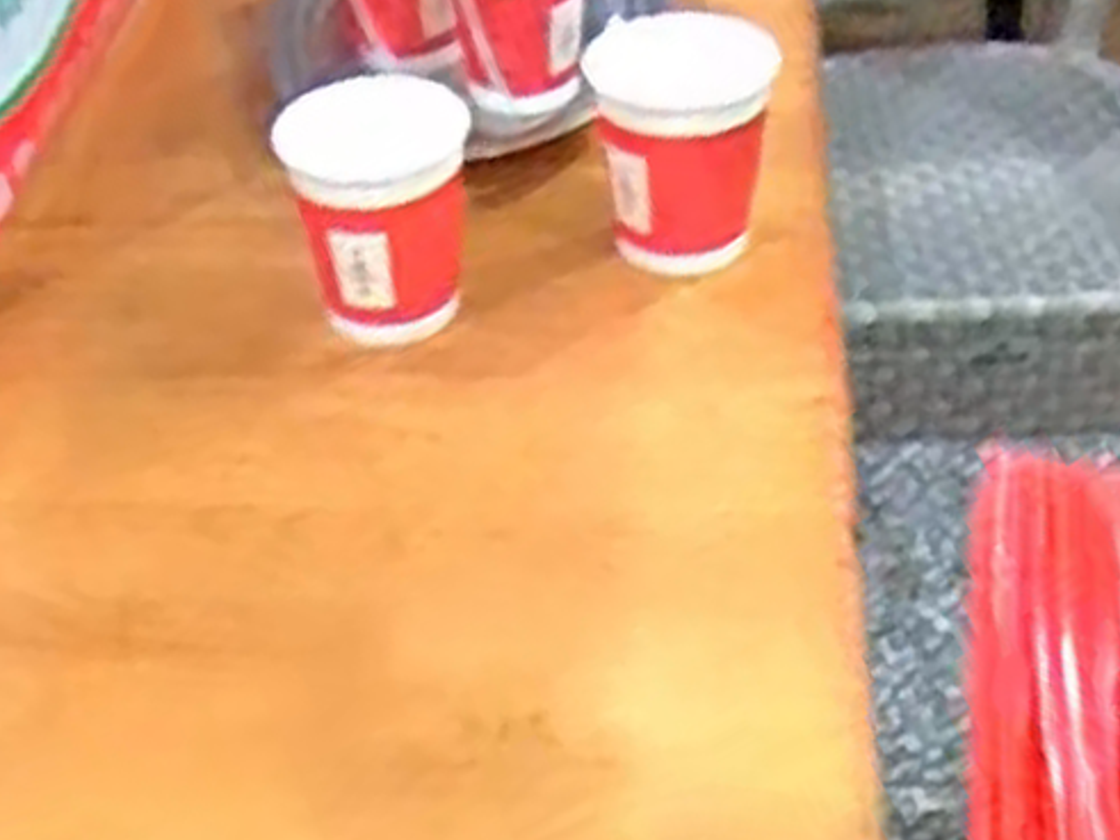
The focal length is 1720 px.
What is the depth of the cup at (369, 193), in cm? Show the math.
Endpoints: (373, 73), (373, 347)
True size ≈ 10.6 cm
Size in the image = 347 - 73 = 274 px
Distance = focal length * true size / size in the image = 1720 * 10.6 / 274 = 66.5 cm
